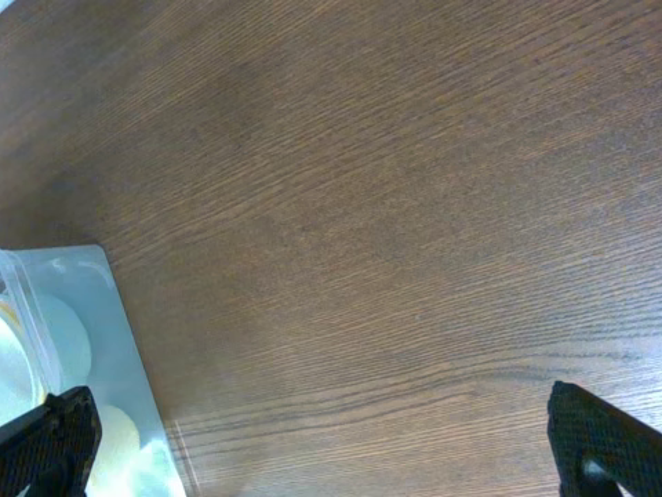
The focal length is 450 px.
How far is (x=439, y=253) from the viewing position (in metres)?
0.296

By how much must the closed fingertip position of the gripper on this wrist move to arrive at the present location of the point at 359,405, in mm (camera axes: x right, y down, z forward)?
(24, 80, 234)

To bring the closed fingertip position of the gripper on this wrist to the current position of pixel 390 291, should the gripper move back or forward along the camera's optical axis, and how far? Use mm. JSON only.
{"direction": "forward", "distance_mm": 214}

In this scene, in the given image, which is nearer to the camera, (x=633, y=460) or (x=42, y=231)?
(x=633, y=460)

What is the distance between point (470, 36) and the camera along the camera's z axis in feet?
0.892

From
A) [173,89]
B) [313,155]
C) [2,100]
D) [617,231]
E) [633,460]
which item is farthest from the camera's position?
[2,100]

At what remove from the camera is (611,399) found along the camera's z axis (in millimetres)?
279

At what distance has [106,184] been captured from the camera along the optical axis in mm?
365

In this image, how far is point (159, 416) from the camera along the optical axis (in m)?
0.383

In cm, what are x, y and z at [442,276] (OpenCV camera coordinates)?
(7.3, 1.9, 29.8)

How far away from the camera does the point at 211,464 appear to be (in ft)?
1.232

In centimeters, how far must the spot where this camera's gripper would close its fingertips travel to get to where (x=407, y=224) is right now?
21.8

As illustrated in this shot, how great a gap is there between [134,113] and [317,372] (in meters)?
0.247

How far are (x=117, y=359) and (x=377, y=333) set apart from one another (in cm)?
21.4

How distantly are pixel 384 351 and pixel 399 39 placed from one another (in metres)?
0.207

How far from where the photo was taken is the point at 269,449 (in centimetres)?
35.6

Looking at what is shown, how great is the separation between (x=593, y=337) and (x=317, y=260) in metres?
0.181

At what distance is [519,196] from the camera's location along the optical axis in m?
0.277

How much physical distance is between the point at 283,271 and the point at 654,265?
0.231 metres

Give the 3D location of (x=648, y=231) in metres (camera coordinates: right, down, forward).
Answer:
(0.181, -0.010, 0.261)

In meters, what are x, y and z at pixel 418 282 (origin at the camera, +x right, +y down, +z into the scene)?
(0.058, 0.023, 0.303)

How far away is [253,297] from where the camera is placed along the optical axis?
34.0 centimetres

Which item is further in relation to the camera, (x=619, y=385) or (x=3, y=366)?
(x=3, y=366)

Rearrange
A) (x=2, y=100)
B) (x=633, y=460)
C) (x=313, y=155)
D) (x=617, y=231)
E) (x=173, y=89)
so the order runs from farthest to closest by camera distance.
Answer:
(x=2, y=100) > (x=173, y=89) > (x=313, y=155) > (x=617, y=231) > (x=633, y=460)

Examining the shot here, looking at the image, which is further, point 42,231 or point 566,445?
point 42,231

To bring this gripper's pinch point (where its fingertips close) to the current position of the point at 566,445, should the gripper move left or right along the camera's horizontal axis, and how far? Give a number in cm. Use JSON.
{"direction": "right", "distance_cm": 4.9}

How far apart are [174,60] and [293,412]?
283mm
